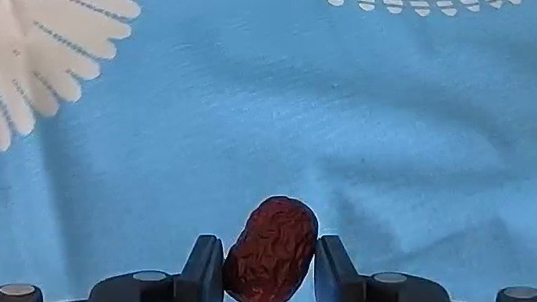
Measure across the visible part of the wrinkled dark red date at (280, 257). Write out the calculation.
Actual span ~ 1.8 cm
Endpoints: (241, 235), (306, 272)
Span in the image = sqrt((306 - 241)**2 + (272 - 235)**2) = 75 px
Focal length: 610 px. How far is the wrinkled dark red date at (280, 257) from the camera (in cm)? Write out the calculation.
Distance from the camera = focal length * actual span / span in the image = 610 * 1.8 / 75 = 14.6 cm
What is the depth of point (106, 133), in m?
0.274
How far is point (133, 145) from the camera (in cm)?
27.0
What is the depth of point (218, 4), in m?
0.316
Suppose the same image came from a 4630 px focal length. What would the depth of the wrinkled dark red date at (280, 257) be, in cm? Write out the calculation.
Distance from the camera = focal length * actual span / span in the image = 4630 * 1.8 / 75 = 111.1 cm
